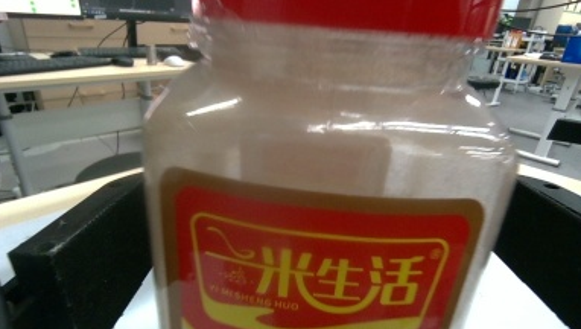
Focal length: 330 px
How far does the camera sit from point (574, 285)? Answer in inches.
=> Maybe 2.7 inches.
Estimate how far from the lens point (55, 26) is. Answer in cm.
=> It's roughly 191.3 centimeters from the lens.
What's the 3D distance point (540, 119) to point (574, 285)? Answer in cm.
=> Somewhere around 441.0 centimeters.
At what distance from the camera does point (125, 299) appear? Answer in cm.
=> Roughly 7.5 centimeters from the viewpoint.
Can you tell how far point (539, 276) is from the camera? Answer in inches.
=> Maybe 3.0 inches.
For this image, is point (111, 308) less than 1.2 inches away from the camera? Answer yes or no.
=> no
